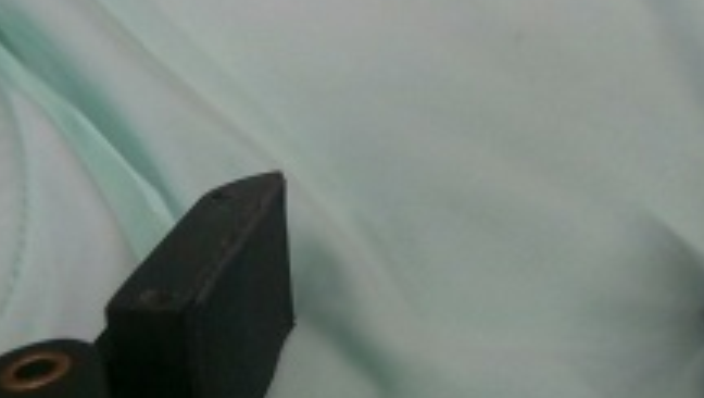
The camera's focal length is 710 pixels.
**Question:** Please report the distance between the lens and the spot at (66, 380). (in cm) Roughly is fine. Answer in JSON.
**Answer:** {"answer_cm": 6}

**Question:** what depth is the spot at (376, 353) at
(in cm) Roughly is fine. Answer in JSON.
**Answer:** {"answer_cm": 9}

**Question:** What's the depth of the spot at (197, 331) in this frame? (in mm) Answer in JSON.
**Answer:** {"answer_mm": 68}

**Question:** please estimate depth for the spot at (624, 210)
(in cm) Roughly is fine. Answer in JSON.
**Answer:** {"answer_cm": 10}

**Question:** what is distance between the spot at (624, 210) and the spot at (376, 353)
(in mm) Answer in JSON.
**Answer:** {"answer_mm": 42}

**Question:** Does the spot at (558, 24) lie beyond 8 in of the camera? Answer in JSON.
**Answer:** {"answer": false}

